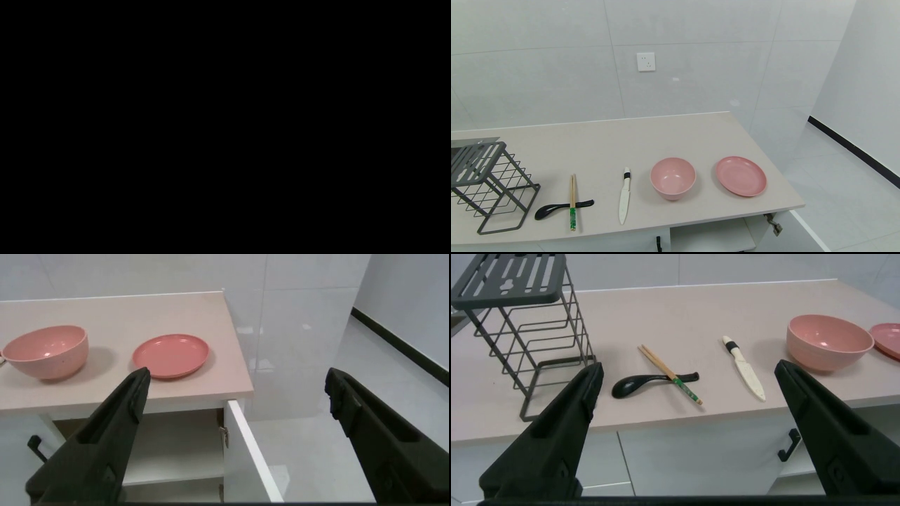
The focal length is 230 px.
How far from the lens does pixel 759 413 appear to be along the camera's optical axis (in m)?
0.390

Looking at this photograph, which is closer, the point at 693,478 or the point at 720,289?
the point at 693,478

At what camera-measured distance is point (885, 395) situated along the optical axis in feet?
1.351

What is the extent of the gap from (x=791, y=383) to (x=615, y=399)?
34.0 cm

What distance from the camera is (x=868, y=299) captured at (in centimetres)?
74.8

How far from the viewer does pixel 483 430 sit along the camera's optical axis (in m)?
0.368

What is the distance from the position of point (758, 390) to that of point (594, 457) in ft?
1.106

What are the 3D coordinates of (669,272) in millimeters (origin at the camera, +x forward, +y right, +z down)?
(784, -19, -380)

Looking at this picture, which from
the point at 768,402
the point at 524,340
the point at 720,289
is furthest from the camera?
the point at 720,289

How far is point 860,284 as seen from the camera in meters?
0.916

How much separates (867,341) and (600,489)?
65.3 centimetres

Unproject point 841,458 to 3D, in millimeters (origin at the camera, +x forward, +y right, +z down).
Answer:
(79, 58, 27)

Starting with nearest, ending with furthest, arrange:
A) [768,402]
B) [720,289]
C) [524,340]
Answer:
[768,402] → [524,340] → [720,289]

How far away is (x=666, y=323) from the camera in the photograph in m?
0.618

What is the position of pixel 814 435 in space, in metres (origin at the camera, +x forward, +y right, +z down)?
(0.095, 0.059, 0.023)

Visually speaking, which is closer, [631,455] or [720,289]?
[631,455]

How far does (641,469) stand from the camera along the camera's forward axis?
0.501m

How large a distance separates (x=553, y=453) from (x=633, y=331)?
538mm

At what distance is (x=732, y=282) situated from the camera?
83.8 centimetres

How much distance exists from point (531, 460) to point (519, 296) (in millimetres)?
266

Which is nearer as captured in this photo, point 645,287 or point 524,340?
point 524,340

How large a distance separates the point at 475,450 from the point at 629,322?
428 mm

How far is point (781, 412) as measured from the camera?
0.393 metres
